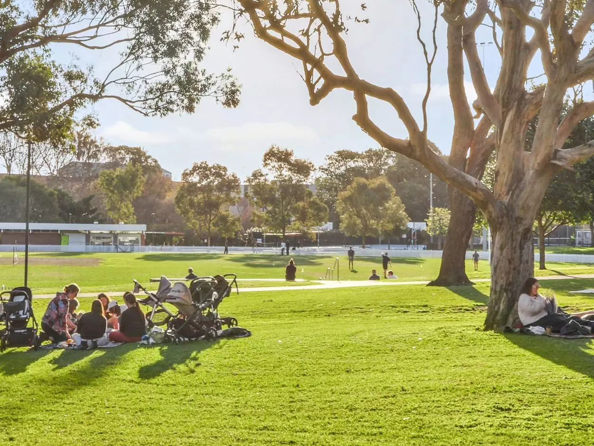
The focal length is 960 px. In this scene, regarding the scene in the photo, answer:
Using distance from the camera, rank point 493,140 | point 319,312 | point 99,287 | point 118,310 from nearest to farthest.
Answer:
point 118,310
point 319,312
point 493,140
point 99,287

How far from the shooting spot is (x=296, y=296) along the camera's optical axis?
28563 mm

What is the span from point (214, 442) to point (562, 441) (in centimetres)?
304

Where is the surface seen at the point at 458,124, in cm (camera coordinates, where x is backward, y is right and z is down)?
(-2820, 467, -288)

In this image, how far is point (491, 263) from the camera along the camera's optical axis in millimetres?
18016

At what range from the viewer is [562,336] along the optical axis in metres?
16.1

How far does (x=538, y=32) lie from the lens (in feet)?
56.5

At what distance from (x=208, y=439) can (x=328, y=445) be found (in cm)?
113

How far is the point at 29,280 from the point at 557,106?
3155 cm

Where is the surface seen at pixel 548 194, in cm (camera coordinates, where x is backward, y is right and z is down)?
(-3733, 950, -115)

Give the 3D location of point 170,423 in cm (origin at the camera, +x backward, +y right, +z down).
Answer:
(-973, -128, 200)

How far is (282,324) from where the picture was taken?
20.4 m

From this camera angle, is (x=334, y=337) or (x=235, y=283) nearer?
(x=334, y=337)

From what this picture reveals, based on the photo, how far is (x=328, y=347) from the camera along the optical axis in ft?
51.0

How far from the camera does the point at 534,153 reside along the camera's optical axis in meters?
17.6

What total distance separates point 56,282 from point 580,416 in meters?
33.7

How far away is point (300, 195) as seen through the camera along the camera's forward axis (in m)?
77.1

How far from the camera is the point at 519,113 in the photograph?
1868 centimetres

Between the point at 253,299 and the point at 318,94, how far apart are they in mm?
10841

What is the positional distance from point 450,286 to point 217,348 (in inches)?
627

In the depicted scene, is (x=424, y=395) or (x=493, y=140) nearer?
(x=424, y=395)

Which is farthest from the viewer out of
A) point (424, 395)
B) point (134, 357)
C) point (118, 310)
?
point (118, 310)

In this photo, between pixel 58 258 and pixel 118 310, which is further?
pixel 58 258
